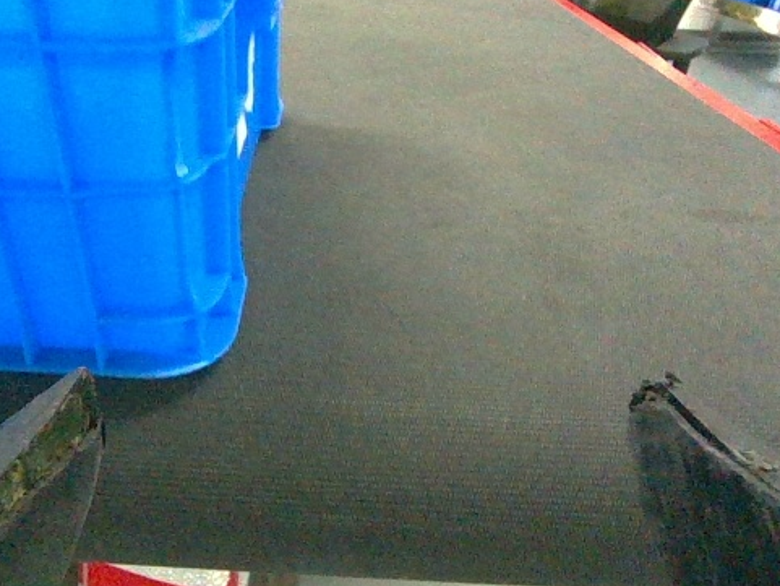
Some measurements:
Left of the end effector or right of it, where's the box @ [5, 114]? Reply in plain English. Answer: With respect to the fingers, the box @ [5, 114] is located on the left.
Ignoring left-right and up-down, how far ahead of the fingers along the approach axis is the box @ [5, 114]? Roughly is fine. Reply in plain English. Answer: The forward offset of the box @ [5, 114] from the gripper's fingertips along the gripper's axis is 12 cm.
